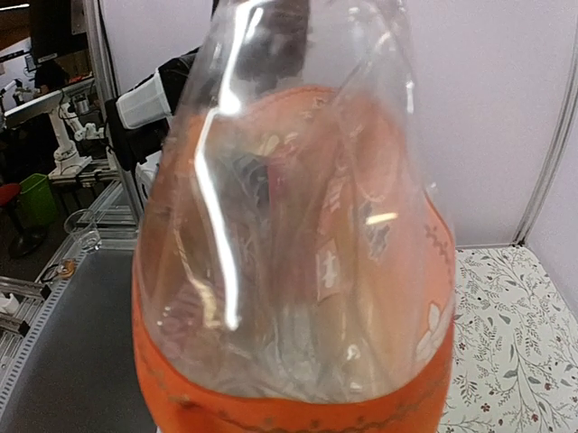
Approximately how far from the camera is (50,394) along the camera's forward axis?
368mm

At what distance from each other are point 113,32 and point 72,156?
766 millimetres

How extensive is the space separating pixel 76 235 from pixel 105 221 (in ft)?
0.464

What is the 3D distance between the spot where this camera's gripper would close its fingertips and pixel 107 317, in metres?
0.589

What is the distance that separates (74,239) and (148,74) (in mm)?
462

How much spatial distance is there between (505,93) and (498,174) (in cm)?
20.2

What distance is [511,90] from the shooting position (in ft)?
1.653

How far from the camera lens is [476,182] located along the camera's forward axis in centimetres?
63.9

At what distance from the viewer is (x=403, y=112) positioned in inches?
21.16

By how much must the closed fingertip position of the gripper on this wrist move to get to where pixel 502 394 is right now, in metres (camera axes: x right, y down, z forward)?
(0.360, 0.254, 0.281)

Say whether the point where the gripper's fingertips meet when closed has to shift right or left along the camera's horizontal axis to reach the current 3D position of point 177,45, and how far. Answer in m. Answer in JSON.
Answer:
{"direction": "left", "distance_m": 0.209}

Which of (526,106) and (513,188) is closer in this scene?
(526,106)

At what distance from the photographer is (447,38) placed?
1.510 feet

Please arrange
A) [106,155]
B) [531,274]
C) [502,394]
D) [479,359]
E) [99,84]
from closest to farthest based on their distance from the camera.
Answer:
[502,394] < [479,359] < [99,84] < [531,274] < [106,155]

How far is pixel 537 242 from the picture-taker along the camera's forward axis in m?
0.648

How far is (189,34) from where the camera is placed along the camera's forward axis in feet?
1.544

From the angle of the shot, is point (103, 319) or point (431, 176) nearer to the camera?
point (103, 319)

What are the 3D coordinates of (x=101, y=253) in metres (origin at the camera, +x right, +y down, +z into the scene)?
(-0.479, 0.100, 0.676)

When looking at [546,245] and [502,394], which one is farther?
[546,245]

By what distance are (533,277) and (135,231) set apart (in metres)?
1.022

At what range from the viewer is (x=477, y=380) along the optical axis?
1.336ft

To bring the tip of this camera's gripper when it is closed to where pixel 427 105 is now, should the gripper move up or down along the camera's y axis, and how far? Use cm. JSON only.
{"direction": "up", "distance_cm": 26.7}

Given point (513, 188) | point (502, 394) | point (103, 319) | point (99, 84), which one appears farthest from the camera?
point (513, 188)

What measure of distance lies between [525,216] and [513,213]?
0.157 ft

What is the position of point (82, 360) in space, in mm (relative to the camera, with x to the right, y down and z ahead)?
(-387, 272, 438)

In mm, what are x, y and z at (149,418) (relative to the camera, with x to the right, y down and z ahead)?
(-220, 318, 372)

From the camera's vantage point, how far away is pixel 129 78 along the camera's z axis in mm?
510
